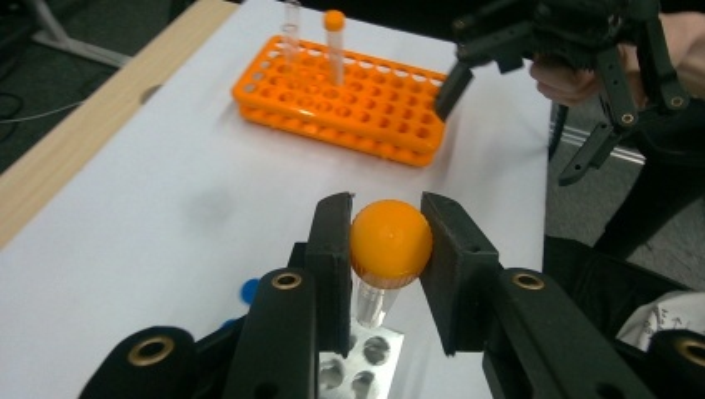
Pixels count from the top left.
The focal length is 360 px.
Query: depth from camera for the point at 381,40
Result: roughly 54.2 centimeters
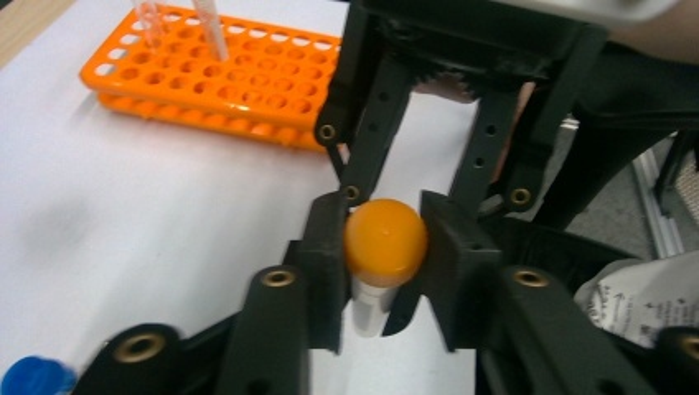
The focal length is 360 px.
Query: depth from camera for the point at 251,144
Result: roughly 34.7 centimeters
